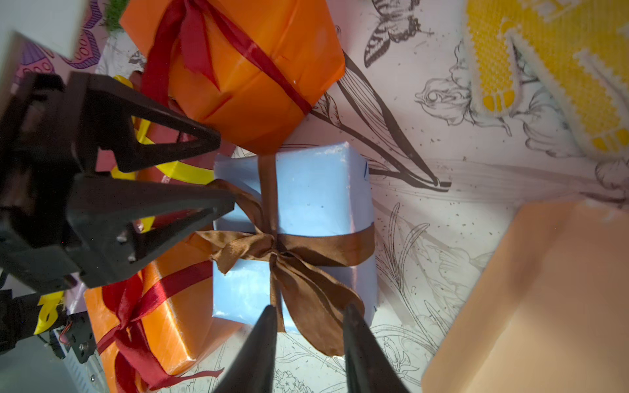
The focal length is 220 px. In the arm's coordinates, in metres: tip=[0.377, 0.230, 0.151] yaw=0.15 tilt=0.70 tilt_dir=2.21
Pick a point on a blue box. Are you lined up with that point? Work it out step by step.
Blue box: at (324, 187)
Spot straight below the gripper: (338, 289)
Error right in the image ≈ -0.012 m
Error up in the image ≈ 0.063 m
Image right, in the arm's axes = (cos(yaw), sin(yaw)) = (cos(0.15), sin(0.15)) = (0.989, 0.149)
Image up, in the arm's axes = (-sin(yaw), cos(yaw)) = (-0.149, 0.989)
Move = error right × image right + error up × image up = -0.012 × (0.989, 0.149) + 0.063 × (-0.149, 0.989) = (-0.021, 0.061) m
Target = tip + move = (0.377, 0.230) + (-0.021, 0.061) = (0.356, 0.291) m
Distance to move = √((-0.021)² + 0.061²) = 0.065 m
Lined up (within 0.02 m)? 0.065 ≥ 0.02, so no
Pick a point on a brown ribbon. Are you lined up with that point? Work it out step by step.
Brown ribbon: at (315, 296)
Spot straight below the gripper: (338, 289)
Error right in the image ≈ -0.014 m
Error up in the image ≈ -0.004 m
Image right, in the arm's axes = (cos(yaw), sin(yaw)) = (cos(0.15), sin(0.15)) = (0.989, 0.149)
Image up, in the arm's axes = (-sin(yaw), cos(yaw)) = (-0.149, 0.989)
Move = error right × image right + error up × image up = -0.014 × (0.989, 0.149) + (-0.004) × (-0.149, 0.989) = (-0.013, -0.006) m
Target = tip + move = (0.377, 0.230) + (-0.013, -0.006) = (0.364, 0.224) m
Distance to move = √((-0.013)² + (-0.006)²) = 0.014 m
Lined up (within 0.02 m)? 0.014 < 0.02, so yes
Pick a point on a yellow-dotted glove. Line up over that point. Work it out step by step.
Yellow-dotted glove: at (568, 37)
Spot straight below the gripper: (338, 289)
Error right in the image ≈ 0.168 m
Error up in the image ≈ 0.175 m
Image right, in the arm's axes = (cos(yaw), sin(yaw)) = (cos(0.15), sin(0.15)) = (0.989, 0.149)
Image up, in the arm's axes = (-sin(yaw), cos(yaw)) = (-0.149, 0.989)
Move = error right × image right + error up × image up = 0.168 × (0.989, 0.149) + 0.175 × (-0.149, 0.989) = (0.140, 0.198) m
Target = tip + move = (0.377, 0.230) + (0.140, 0.198) = (0.517, 0.428) m
Distance to move = √(0.140² + 0.198²) = 0.242 m
Lined up before moving (within 0.02 m)? 0.242 ≥ 0.02, so no
